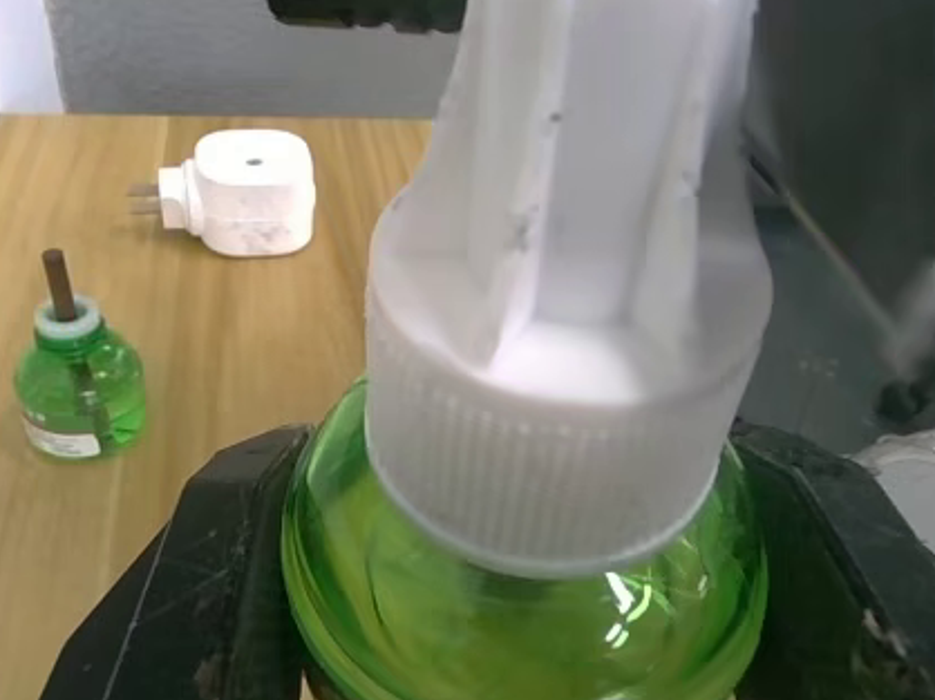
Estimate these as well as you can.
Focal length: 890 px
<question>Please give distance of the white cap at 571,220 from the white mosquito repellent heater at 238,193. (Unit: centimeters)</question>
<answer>34.4cm</answer>
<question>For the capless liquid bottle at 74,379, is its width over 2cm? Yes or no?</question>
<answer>yes</answer>
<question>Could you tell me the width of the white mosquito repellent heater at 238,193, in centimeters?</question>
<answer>5.6cm</answer>
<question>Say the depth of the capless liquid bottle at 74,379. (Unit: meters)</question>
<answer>0.280m</answer>
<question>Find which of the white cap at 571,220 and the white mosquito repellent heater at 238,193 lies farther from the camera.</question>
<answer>the white mosquito repellent heater</answer>
